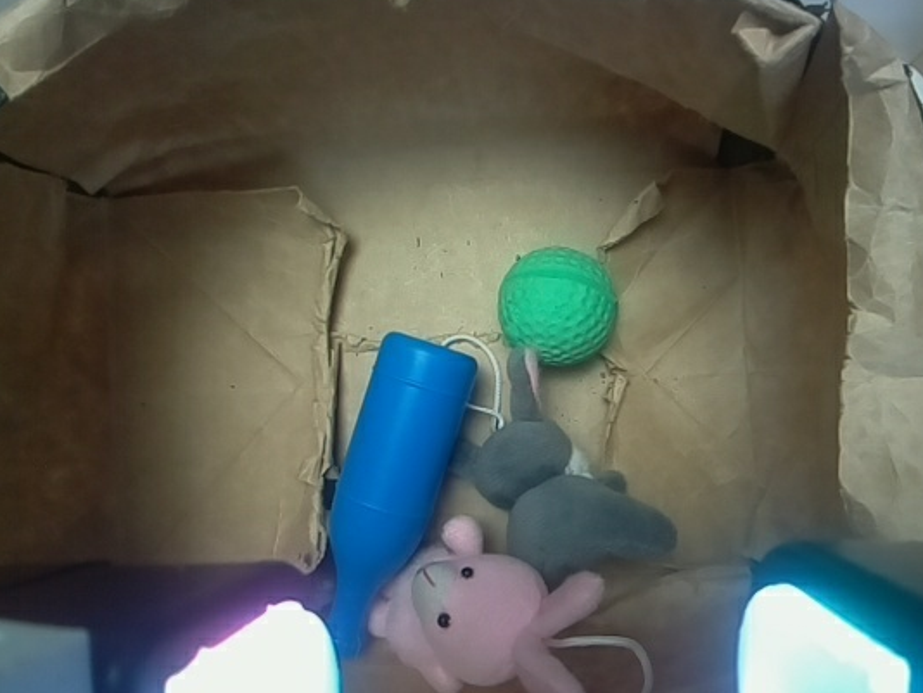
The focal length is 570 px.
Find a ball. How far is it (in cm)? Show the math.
Pixel: (557, 308)
Edge pixels: (558, 247), (558, 367)
Apparent size = 367 - 247 = 120 px
Real size ≈ 4.1 cm
Depth = focal length * real size / apparent size = 570 * 4.1 / 120 = 19.5 cm
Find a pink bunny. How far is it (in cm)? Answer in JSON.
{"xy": [477, 621], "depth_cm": 16.6}
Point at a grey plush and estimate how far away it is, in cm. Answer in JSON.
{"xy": [553, 502], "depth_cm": 18.0}
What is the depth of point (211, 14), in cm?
12.7
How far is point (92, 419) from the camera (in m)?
0.20
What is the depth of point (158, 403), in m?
0.21
